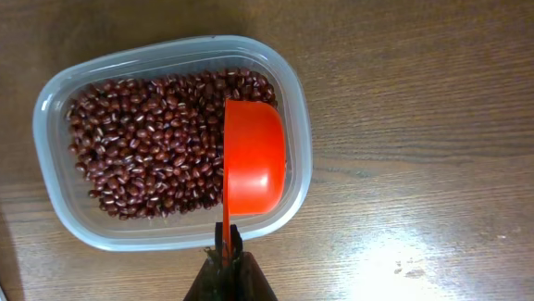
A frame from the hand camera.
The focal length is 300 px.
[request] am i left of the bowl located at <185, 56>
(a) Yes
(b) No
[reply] (b) No
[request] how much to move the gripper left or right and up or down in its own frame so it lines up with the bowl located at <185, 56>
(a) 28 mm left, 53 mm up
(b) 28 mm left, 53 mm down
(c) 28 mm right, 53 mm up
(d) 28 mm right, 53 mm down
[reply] (a) 28 mm left, 53 mm up
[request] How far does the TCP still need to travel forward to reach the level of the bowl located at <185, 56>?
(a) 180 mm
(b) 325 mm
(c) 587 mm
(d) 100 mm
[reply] (d) 100 mm
